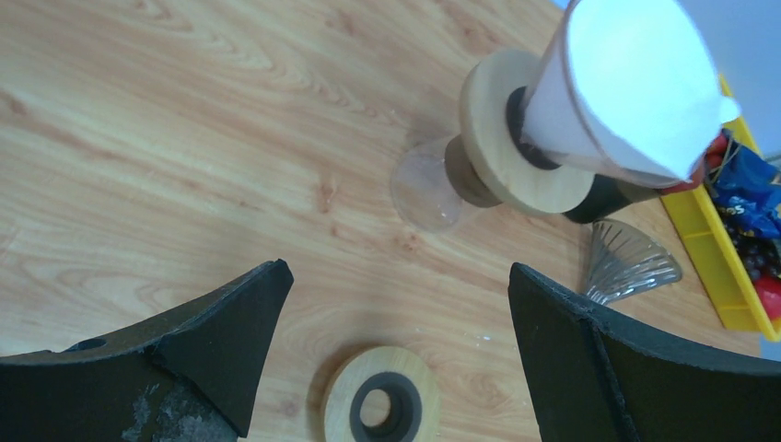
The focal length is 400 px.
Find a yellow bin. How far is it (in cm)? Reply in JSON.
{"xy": [690, 207], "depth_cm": 57.4}
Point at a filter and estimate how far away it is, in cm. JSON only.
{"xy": [633, 266], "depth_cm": 42.9}
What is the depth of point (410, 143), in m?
0.40
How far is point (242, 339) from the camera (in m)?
0.11
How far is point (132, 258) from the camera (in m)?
0.27
